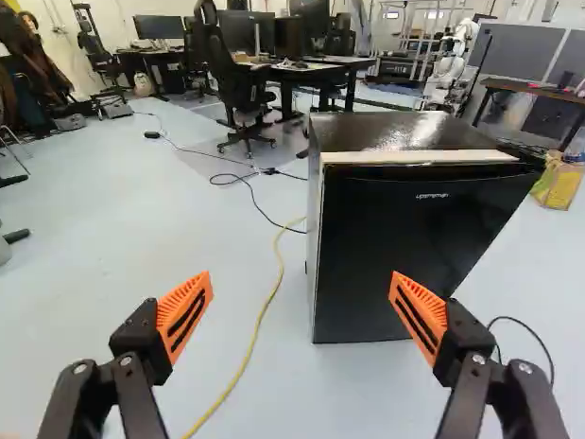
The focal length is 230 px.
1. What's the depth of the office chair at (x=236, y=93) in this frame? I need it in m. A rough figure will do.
about 2.10 meters
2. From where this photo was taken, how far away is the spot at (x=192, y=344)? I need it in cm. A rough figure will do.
about 94 centimeters
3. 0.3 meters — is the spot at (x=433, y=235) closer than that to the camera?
no
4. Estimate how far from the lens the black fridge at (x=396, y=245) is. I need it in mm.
about 567 millimeters
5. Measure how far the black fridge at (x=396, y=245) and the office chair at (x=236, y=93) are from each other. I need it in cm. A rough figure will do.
about 209 centimeters
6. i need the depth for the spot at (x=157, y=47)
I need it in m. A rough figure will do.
about 4.36 meters
